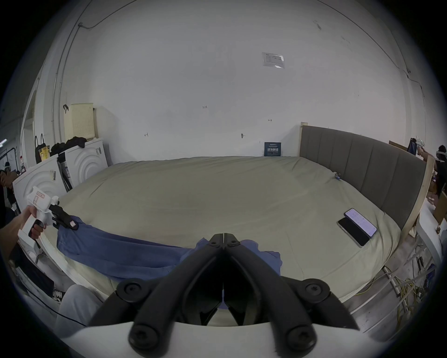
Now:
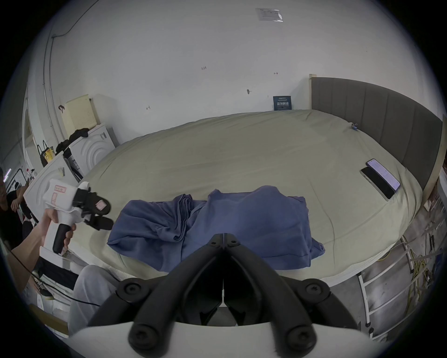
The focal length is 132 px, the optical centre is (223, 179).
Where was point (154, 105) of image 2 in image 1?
[152, 134]
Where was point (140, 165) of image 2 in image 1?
[132, 196]
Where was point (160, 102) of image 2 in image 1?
[158, 132]
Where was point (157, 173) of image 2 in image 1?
[148, 211]
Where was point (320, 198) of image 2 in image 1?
[295, 252]
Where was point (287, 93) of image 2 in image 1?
[278, 139]
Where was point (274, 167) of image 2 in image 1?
[256, 221]
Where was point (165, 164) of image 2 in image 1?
[156, 202]
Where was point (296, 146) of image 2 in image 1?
[279, 199]
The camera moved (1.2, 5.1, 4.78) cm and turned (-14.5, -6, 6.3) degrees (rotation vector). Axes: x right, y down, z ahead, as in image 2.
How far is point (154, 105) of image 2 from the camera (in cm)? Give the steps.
Match in image 1: (152, 134)
Lens distortion: too large to triangulate
Depth by eye ≈ 106.5 cm
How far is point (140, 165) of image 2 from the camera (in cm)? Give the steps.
Match in image 1: (132, 196)
Lens distortion: too large to triangulate
Depth by eye ≈ 55.8 cm
